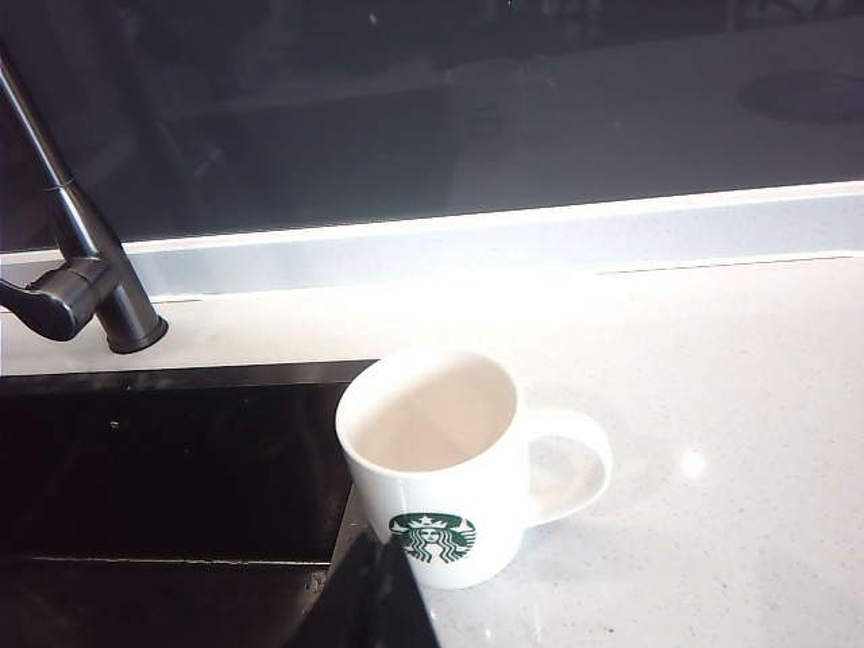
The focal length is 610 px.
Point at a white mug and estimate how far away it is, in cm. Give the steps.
Position in the image: (436, 431)
Edges: (396, 354), (524, 529)
Span in pixels = √((524 - 396)² + (529 - 354)²) = 217 px
Real span ≈ 10.6 cm
Depth = focal length × real span / span in pixels = 610 × 10.6 / 217 = 29.8 cm
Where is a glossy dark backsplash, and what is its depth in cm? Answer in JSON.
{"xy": [205, 118], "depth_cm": 48.1}
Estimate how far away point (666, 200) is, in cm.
47.9
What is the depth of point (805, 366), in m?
0.386
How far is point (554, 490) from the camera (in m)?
0.333
